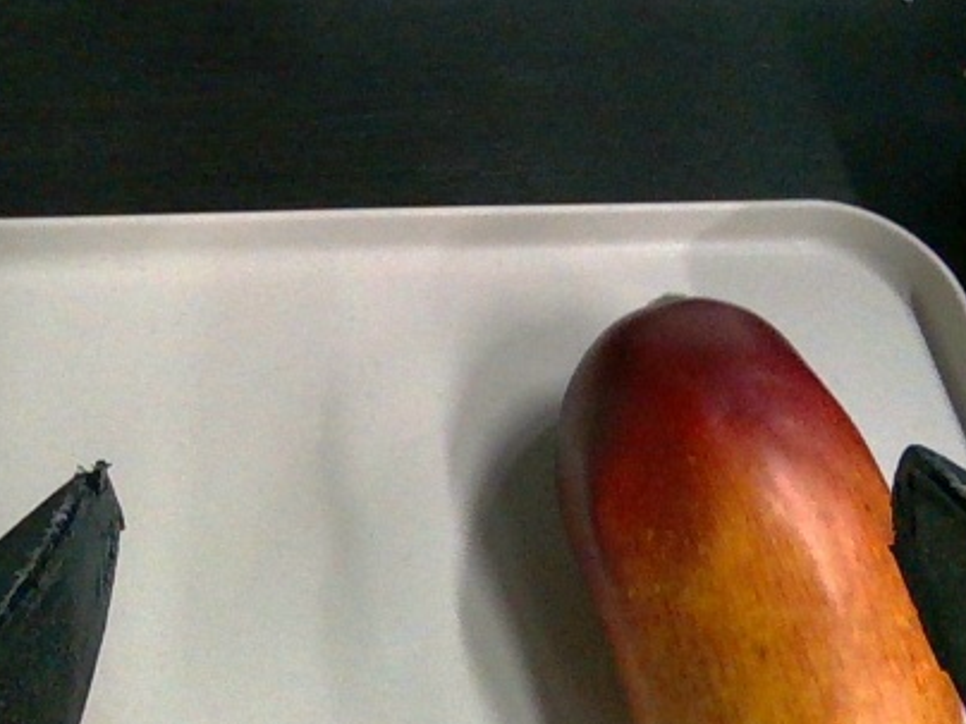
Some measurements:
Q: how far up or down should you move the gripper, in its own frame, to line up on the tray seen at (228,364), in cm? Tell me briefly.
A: It's 7.3 cm down in the gripper's frame.
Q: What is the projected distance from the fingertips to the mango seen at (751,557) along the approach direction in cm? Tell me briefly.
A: 3.4 cm more.
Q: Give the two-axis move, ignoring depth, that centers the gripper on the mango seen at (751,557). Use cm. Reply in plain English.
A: 4.5 cm to the right and 4.9 cm down in the tool frame.
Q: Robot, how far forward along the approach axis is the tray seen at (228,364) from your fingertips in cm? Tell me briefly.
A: 11.9 cm from the fingertips.
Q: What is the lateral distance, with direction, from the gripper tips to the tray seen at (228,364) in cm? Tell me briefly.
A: 5.5 cm to the left.
